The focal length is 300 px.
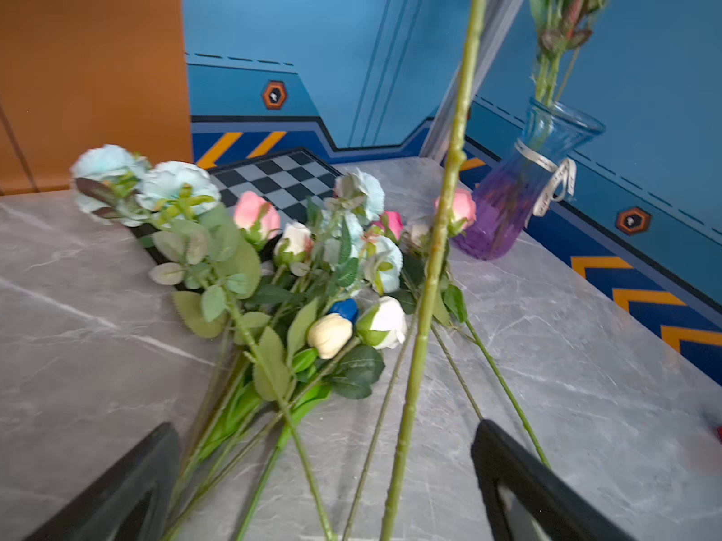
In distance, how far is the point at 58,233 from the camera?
12.30 inches

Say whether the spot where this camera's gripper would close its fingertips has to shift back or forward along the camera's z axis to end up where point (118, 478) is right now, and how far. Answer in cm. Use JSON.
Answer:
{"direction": "back", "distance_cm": 3.2}

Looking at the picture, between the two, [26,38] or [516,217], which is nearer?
[26,38]

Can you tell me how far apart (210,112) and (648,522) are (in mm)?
688

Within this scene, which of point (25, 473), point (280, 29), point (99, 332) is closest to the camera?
point (25, 473)

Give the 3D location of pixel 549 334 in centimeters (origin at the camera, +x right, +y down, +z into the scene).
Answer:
(27.0, 8.6, 47.5)

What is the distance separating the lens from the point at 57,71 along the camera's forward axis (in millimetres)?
305

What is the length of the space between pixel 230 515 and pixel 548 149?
0.519 m

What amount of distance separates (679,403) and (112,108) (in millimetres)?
840

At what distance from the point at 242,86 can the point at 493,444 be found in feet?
1.691

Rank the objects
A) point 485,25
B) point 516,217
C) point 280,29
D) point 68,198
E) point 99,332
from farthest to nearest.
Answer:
1. point 485,25
2. point 516,217
3. point 280,29
4. point 68,198
5. point 99,332

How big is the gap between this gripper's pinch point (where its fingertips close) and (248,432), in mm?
193

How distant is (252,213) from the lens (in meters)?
0.313

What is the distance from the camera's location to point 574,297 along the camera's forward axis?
55.9 centimetres

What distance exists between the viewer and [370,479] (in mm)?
266

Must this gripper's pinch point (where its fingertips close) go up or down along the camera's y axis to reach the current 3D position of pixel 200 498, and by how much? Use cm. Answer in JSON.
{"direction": "down", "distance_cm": 10.4}

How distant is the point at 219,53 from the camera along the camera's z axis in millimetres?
396

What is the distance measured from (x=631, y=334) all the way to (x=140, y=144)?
0.804m

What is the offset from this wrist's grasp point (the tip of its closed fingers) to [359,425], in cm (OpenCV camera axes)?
(0.8, 8.9, 19.6)

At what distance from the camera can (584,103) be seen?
587 millimetres

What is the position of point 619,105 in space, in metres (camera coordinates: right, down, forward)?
(0.429, -0.259, 0.556)

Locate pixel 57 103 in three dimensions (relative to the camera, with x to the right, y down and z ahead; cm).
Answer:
(-36.1, -18.7, 32.0)

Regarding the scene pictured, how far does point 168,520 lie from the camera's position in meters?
0.200

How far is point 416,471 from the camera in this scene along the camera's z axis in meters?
0.283

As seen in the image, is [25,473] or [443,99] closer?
[25,473]

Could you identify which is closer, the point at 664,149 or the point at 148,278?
the point at 148,278

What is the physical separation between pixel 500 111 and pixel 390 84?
0.259 metres
